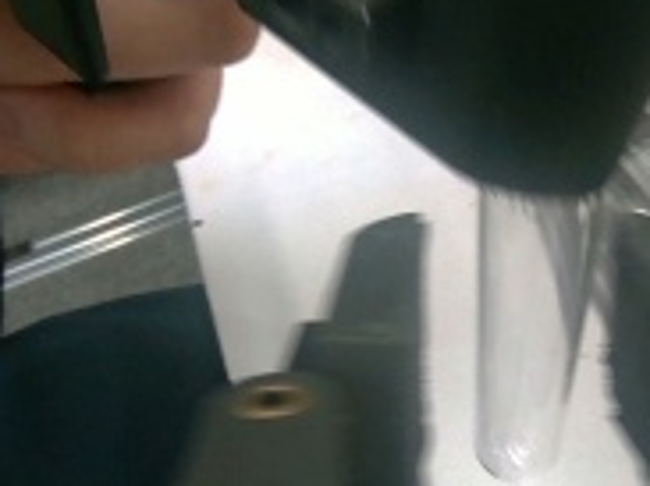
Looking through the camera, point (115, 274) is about 1.304 meters away.
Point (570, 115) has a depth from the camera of 0.059 meters.
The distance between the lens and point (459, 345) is 0.245 meters.
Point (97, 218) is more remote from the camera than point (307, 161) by 1.062 meters.
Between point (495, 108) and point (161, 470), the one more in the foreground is point (495, 108).
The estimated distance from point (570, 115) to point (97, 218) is 1.386 meters.
